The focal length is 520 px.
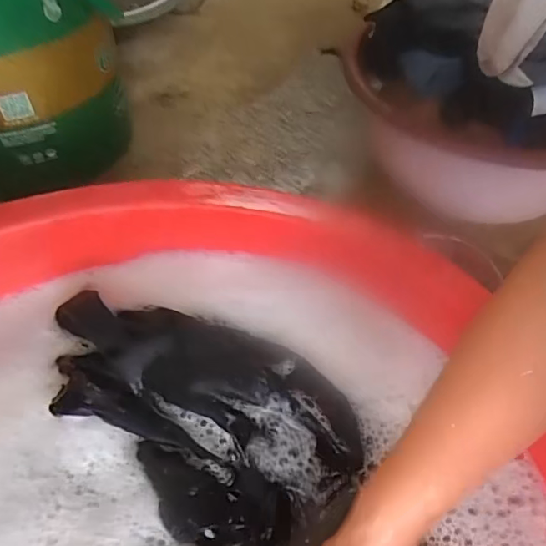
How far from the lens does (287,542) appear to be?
1.251 feet

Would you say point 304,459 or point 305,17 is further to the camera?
point 305,17

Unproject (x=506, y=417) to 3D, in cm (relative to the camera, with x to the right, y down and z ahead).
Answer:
(13.1, 8.1, 27.5)

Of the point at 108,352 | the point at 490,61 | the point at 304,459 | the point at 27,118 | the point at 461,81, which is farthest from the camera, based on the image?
the point at 27,118

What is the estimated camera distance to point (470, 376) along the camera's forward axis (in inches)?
11.23

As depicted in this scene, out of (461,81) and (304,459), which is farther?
(461,81)

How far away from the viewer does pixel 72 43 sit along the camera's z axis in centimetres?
59.2

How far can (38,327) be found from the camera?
19.26 inches

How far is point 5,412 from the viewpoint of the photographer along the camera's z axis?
0.439 metres

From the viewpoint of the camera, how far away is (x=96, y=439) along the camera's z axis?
0.421m

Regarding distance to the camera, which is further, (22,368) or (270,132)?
(270,132)

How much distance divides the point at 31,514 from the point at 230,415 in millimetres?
152

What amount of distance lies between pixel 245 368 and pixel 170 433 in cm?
7.5

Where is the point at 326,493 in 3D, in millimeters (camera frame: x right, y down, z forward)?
(43, 170, 396)

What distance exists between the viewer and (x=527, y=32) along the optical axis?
47.6 centimetres

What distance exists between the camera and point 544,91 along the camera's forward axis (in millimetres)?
536

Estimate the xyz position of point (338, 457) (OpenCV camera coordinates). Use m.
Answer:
(0.053, 0.145, 0.403)

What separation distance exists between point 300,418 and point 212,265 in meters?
0.178

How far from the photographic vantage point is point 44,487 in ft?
1.319

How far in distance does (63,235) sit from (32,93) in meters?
0.221

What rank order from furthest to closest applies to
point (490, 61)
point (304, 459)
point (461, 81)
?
point (461, 81), point (490, 61), point (304, 459)

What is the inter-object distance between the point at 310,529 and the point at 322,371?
4.77 inches

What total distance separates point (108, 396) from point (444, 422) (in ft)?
0.871
